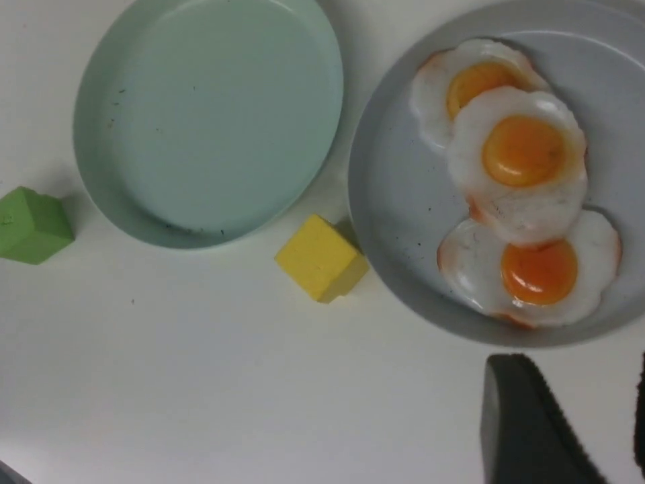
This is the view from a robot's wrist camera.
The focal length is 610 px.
For pixel [523, 208] versus pixel [154, 23], the deeper object is pixel [154, 23].
The vector from pixel [154, 23] to pixel [115, 207] has a length of 5.2 inches.
Pixel [244, 198] has a depth from the camera of 15.1 inches.
The camera sees pixel [115, 207] at a depth of 15.6 inches.
Pixel [11, 353] appears at a camera distance of 16.6 inches.
